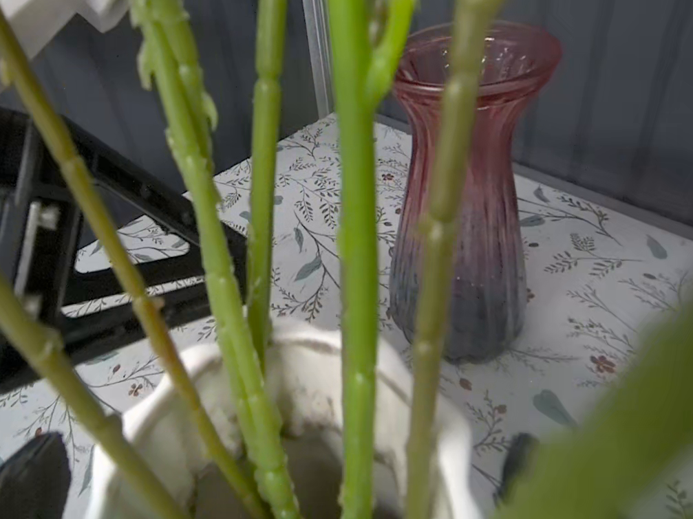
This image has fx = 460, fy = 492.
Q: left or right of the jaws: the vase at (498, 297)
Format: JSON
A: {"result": "right"}
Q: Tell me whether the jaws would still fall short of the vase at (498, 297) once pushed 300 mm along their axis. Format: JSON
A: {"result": false}
